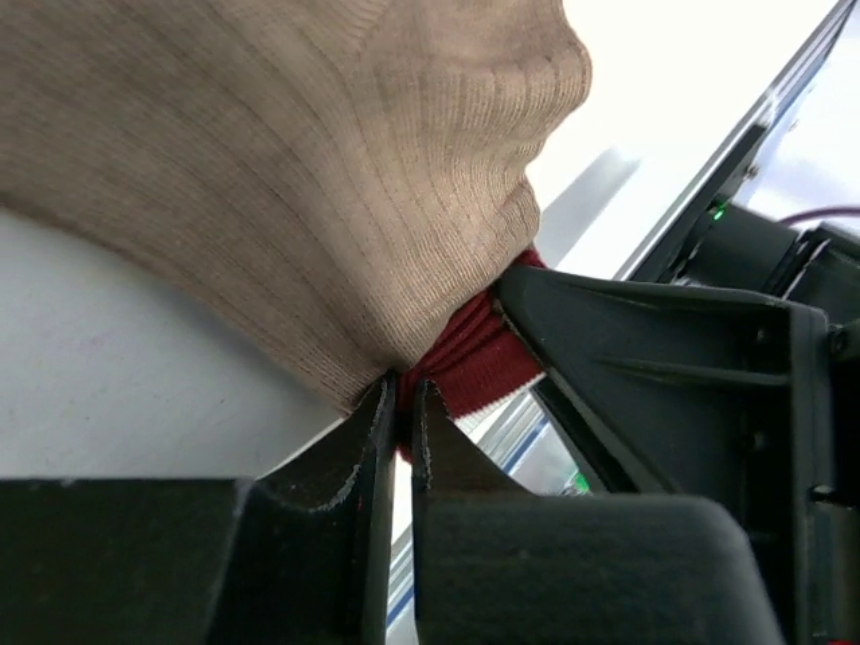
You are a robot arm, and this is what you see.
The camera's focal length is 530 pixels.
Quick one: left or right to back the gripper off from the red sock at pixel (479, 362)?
left
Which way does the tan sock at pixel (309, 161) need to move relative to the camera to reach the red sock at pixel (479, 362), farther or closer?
farther
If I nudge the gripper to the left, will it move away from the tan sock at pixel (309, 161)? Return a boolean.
false
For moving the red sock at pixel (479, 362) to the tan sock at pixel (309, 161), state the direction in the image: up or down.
up
